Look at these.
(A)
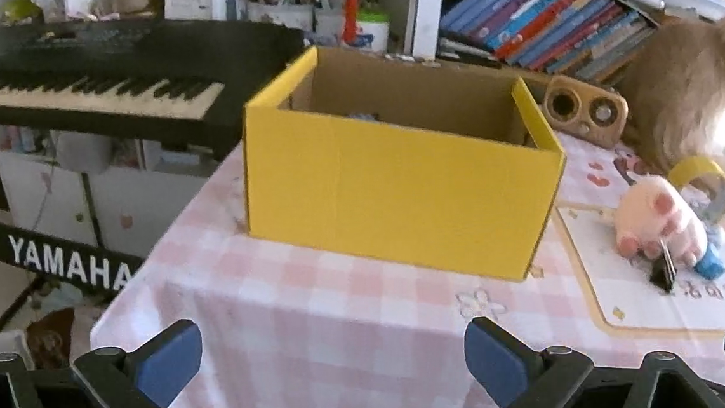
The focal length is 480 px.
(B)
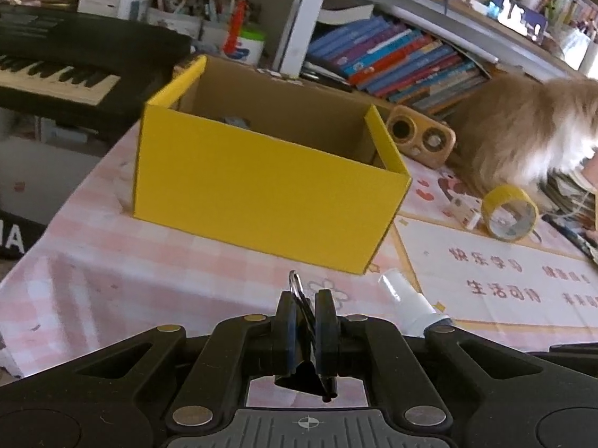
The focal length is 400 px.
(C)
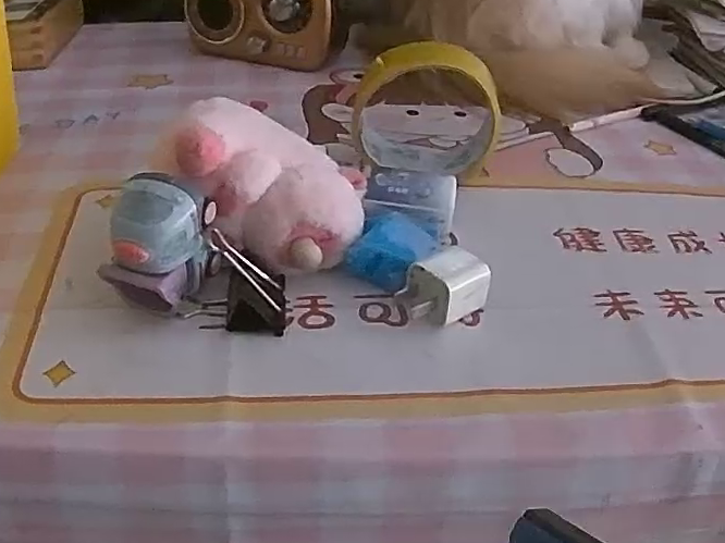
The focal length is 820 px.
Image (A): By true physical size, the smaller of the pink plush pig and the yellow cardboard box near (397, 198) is the pink plush pig.
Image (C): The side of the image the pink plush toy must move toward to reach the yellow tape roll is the right.
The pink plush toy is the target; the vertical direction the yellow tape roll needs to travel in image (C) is down.
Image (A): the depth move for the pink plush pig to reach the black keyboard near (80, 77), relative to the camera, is farther
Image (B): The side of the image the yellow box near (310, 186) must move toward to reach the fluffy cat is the right.
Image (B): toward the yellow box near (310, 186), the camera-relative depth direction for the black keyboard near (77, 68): closer
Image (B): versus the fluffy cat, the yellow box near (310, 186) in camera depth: closer
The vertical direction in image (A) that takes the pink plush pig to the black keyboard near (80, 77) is up.
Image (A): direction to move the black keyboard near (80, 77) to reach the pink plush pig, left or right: right
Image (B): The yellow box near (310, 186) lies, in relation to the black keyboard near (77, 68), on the right side of it in the image.
